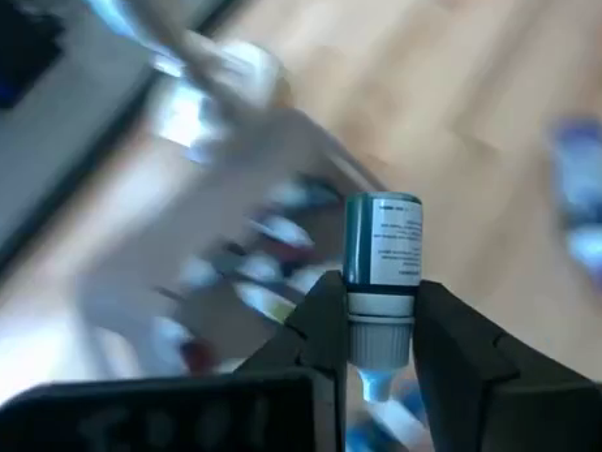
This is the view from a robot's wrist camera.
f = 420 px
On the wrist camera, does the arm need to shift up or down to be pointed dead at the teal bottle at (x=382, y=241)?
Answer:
up
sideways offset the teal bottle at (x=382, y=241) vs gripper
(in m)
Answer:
left 0.003 metres
